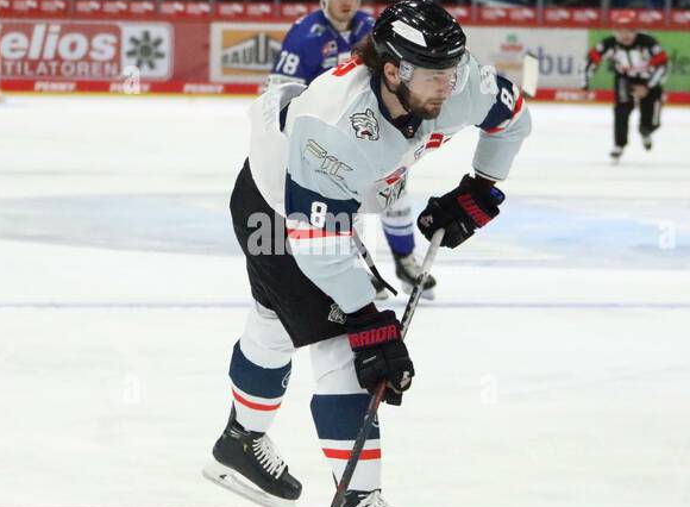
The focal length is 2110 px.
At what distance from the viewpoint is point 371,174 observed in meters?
4.92

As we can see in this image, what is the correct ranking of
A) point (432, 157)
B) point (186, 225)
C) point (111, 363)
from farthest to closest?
point (432, 157) → point (186, 225) → point (111, 363)

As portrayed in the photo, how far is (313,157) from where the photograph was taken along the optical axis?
191 inches

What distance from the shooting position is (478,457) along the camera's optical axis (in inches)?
247

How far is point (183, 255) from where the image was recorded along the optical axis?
36.6 ft

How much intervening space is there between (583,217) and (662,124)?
32.7ft

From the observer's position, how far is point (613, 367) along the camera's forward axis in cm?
799

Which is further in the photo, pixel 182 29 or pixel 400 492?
pixel 182 29

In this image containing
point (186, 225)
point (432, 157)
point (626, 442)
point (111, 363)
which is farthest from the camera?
point (432, 157)

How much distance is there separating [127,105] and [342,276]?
1986 cm

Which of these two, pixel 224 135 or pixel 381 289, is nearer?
pixel 381 289

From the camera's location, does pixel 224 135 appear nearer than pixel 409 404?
No

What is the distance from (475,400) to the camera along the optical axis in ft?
23.7

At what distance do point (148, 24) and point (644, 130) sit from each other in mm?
9348

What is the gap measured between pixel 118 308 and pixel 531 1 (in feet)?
61.1

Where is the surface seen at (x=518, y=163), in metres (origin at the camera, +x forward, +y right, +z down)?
(17.76, 1.46, -0.76)

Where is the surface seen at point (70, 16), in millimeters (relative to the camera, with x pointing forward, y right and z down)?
(26116, -3401, -2943)

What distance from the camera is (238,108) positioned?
24.6 meters

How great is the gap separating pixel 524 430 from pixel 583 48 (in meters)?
21.1

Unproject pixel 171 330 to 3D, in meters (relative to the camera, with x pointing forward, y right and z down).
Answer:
(8.66, -0.71, 0.32)

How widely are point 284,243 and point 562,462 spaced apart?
152 cm

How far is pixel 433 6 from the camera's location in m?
4.85

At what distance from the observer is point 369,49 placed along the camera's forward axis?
490 cm
